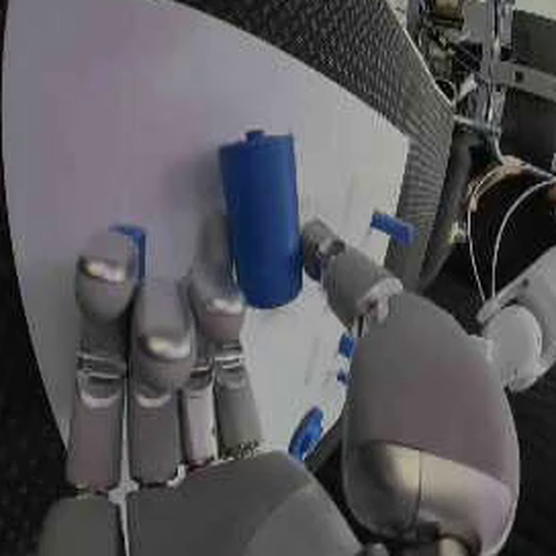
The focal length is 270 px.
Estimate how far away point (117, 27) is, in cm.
7.1
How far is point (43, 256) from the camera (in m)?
0.079
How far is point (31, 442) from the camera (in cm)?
9.4
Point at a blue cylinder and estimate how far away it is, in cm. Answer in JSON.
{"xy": [256, 172], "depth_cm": 10.6}
